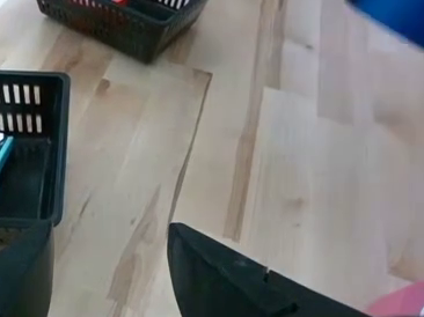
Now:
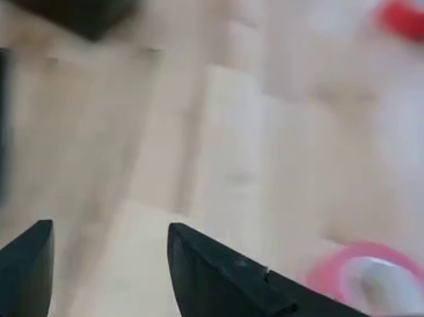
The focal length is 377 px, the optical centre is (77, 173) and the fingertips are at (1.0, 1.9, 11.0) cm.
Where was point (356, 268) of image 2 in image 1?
[420, 306]
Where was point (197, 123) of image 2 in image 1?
[250, 146]
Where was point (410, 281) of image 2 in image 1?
out of view
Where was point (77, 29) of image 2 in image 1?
[130, 52]
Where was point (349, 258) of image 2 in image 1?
[413, 295]
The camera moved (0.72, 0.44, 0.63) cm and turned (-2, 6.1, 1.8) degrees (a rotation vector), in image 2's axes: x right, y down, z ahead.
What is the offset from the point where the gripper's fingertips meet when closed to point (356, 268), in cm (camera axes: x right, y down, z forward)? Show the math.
In image 1: (420, 306)
Lens distortion: small
Without the rotation = (420, 306) rotated by (2, -6.1, -1.8) degrees = (353, 272)
Shift in y = 272 - 268 = 4 px, too small to triangulate
Estimated depth: about 21.3 cm
Right of the camera: about 16.0 cm
Down from the camera: about 5.5 cm
From the fingertips = (right, down, depth) - fingertips = (16.0, 5.5, 21.3) - (1.0, 1.9, 11.0) = (15.0, 3.6, 10.3) cm
Would the fingertips close on that exact spot? no
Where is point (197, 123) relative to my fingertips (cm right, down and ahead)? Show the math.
In image 1: (250, 146)
Lens distortion: small
Without the rotation = (250, 146) rotated by (2, -6.1, -1.8) degrees = (203, 130)
Shift in y = 130 - 123 = 7 px, too small to triangulate
Estimated depth: about 28.7 cm
Right of the camera = (x - centre x) * depth / focal length = (197 - 77) * 28.7 / 377 = 9.1 cm
Down from the camera = (y - centre y) * depth / focal length = (123 - 173) * 28.7 / 377 = -3.8 cm
From the fingertips = (right, down, depth) - fingertips = (9.1, -3.8, 28.7) - (1.0, 1.9, 11.0) = (8.1, -5.7, 17.7) cm
Would the fingertips close on that exact spot? no
